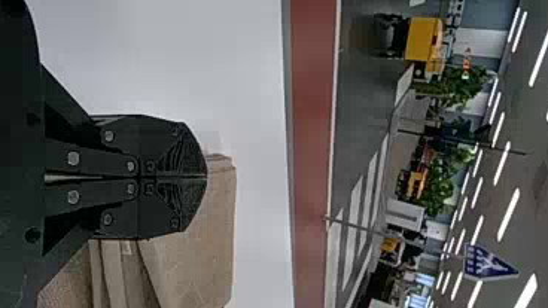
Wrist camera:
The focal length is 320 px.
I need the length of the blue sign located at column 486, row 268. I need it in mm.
480 millimeters
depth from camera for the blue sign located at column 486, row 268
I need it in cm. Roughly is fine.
310 centimeters
